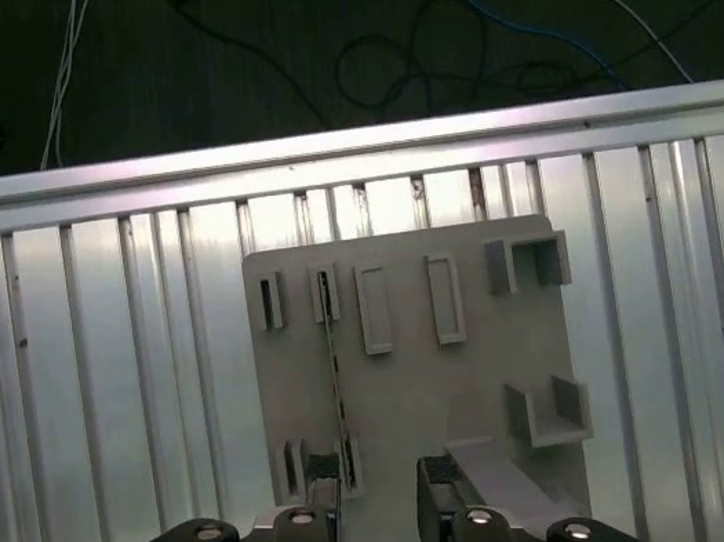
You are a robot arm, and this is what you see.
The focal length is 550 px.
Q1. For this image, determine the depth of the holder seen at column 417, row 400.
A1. Approximately 35.9 centimeters.

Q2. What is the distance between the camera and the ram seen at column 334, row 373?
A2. Approximately 35.4 centimeters.

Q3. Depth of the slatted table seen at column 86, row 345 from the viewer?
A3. Approximately 36.0 centimeters.

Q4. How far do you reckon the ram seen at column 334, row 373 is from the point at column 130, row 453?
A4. Approximately 14.8 centimeters.

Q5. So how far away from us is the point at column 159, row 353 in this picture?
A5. Approximately 36.2 centimeters.

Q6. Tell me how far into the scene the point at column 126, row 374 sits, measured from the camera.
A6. Approximately 36.0 centimeters.

